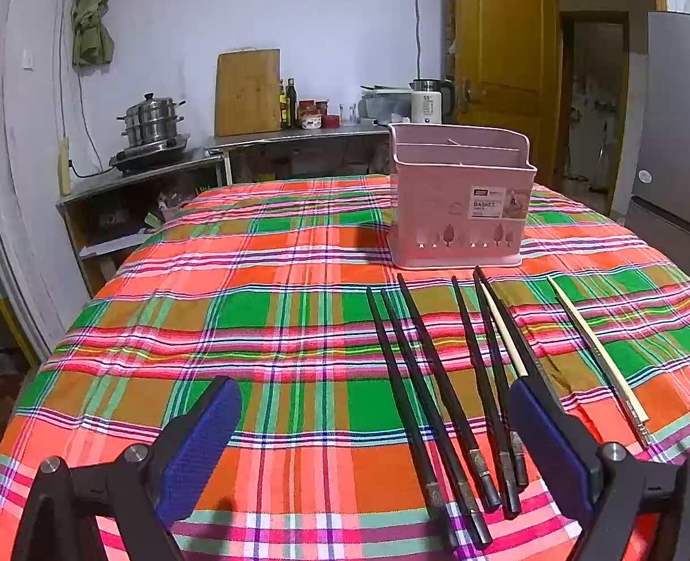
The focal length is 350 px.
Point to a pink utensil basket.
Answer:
[459, 201]

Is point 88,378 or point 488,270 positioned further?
point 488,270

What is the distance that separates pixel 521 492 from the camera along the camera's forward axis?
0.466ft

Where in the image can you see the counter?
(329, 135)

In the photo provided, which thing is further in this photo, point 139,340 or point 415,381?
point 139,340

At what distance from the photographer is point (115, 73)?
1224 mm

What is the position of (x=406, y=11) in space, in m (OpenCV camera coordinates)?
(0.312, -1.543, 1.530)

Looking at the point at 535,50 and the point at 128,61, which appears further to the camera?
the point at 535,50

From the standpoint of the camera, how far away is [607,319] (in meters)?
0.255

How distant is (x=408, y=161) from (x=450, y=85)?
1.381 metres

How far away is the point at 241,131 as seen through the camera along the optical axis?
5.148ft

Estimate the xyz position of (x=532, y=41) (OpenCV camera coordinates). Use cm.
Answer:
(107.0, -142.4, 147.0)

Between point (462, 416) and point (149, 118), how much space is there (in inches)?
59.72

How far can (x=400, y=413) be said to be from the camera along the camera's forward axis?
201mm

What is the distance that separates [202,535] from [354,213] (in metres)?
0.415

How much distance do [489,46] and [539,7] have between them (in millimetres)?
561

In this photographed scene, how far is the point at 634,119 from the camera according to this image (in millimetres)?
1957

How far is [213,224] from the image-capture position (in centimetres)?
47.5

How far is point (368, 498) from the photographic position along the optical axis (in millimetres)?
152
